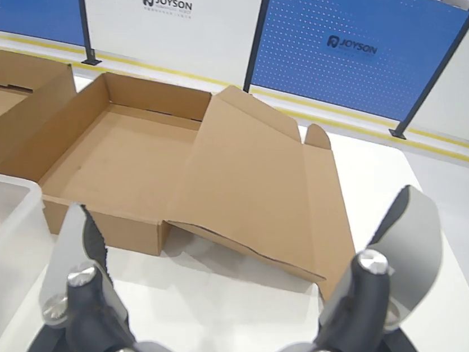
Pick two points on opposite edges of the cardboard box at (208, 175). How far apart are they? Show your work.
Actual span ~ 48.0 cm
Edge pixels: (34, 133), (344, 208)
Span in the image = sqrt((344 - 34)**2 + (208 - 133)**2) = 319 px
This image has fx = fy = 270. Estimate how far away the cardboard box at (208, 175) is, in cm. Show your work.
Depth = focal length * actual span / span in the image = 270 * 48.0 / 319 = 40.6 cm
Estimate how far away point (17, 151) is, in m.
0.333
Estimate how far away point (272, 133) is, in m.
0.516
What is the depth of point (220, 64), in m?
2.360
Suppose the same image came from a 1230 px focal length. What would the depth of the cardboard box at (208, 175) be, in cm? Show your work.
Depth = focal length * actual span / span in the image = 1230 * 48.0 / 319 = 185.1 cm
